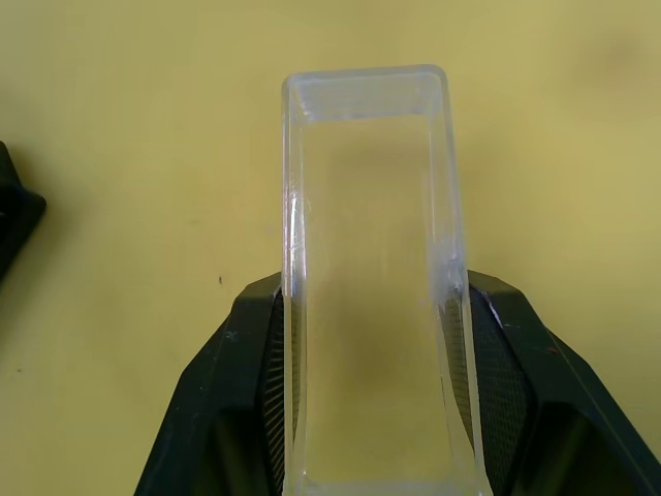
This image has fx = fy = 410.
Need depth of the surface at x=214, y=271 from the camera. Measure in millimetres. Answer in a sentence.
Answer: That's 113 mm.
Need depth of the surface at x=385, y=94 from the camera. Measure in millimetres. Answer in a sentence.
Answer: I'd say 87 mm.
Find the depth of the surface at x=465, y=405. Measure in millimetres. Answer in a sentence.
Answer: I'd say 75 mm.
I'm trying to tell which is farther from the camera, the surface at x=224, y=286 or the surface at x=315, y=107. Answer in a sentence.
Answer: I think the surface at x=224, y=286.
